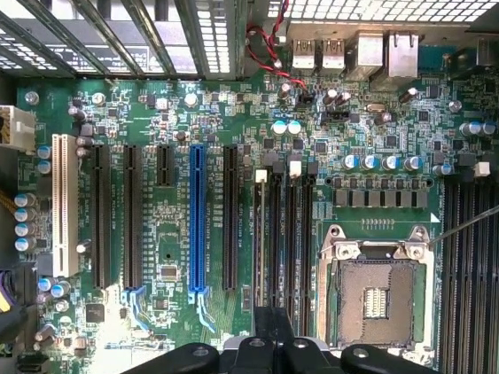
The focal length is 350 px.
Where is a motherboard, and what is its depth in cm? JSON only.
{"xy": [188, 204], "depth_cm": 22.3}
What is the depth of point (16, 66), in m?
0.199
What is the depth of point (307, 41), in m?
0.203
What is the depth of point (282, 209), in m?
0.222
